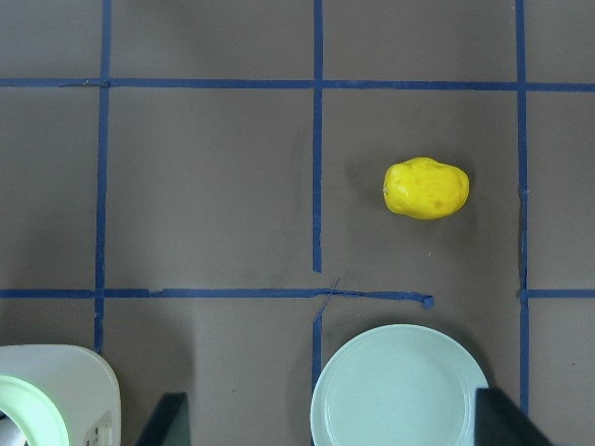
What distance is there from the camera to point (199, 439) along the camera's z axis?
0.523 metres

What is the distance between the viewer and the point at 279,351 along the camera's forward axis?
0.528 metres

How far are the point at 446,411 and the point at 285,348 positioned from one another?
193 millimetres

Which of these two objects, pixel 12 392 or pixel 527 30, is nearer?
pixel 12 392

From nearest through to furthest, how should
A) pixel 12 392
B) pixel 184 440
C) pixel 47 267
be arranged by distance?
pixel 184 440 → pixel 12 392 → pixel 47 267

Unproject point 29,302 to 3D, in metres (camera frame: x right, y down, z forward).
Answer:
(-0.300, 0.089, 0.524)

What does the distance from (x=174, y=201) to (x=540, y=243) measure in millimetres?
422

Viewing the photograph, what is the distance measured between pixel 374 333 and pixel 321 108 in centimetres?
26.1

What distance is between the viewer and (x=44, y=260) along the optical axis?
1.726ft

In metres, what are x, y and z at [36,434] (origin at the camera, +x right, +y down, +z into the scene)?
(-0.196, 0.159, 0.349)

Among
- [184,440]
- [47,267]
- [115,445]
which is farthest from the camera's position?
[47,267]

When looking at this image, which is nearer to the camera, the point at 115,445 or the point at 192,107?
the point at 115,445

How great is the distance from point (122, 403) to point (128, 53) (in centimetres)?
39.5

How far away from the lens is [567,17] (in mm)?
548

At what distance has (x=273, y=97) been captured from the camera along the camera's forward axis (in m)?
0.537

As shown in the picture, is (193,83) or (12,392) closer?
(12,392)

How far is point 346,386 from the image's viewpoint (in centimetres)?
51.8

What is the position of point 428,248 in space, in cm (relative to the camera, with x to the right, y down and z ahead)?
(15.0, 2.9, 53.6)

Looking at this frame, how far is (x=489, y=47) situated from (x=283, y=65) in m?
0.240

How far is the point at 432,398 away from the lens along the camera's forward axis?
52.3cm

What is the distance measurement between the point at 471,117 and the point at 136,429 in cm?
51.9

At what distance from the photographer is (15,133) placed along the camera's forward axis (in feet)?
1.735

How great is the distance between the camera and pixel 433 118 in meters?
0.540
